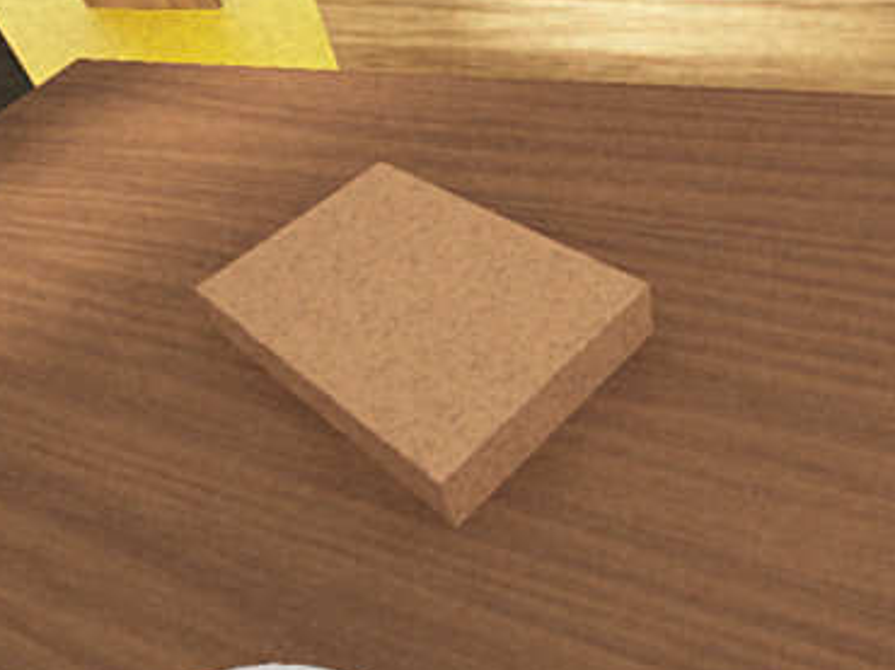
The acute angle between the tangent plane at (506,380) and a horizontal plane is 0°.
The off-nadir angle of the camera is 46°.
